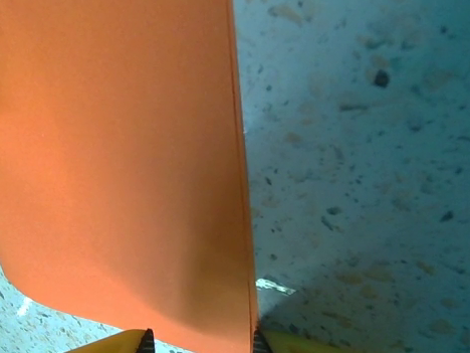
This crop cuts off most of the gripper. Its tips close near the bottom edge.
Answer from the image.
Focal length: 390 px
hand-frame displacement to the paper at [106, 158] - Left by 2 centimetres, up by 4 centimetres, forward by 1 centimetre
